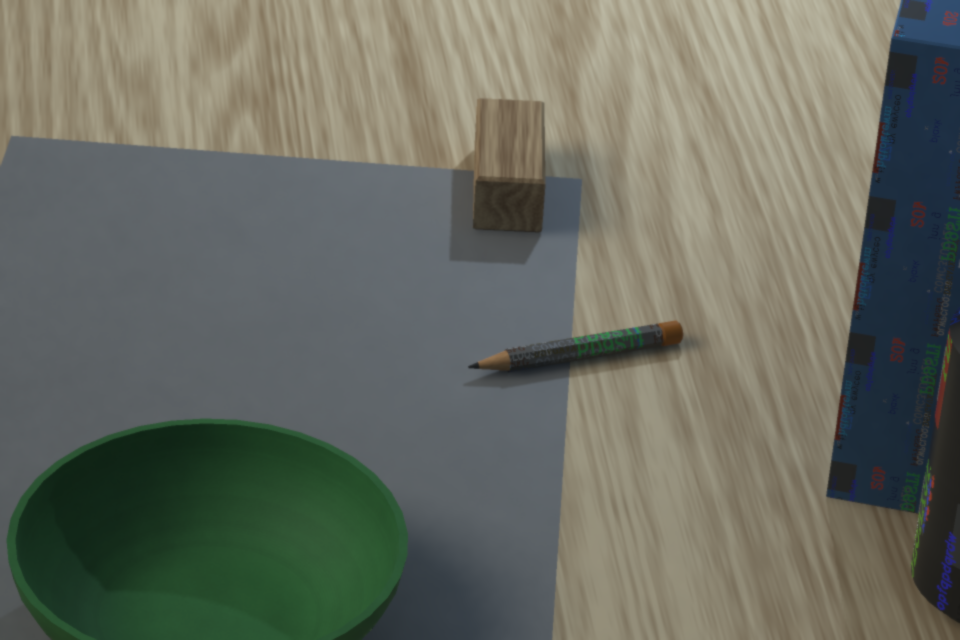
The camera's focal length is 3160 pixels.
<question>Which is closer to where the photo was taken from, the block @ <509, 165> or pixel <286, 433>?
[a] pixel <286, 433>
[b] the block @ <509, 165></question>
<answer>[a] pixel <286, 433></answer>
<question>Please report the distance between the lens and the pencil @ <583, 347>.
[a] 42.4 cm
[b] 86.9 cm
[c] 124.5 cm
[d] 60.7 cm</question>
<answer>[c] 124.5 cm</answer>
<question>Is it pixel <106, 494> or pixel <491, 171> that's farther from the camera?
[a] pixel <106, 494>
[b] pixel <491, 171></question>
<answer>[b] pixel <491, 171></answer>
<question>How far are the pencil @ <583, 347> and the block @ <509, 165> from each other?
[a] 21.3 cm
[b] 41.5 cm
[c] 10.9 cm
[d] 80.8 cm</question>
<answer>[c] 10.9 cm</answer>
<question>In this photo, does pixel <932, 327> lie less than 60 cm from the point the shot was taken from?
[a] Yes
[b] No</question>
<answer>[b] No</answer>
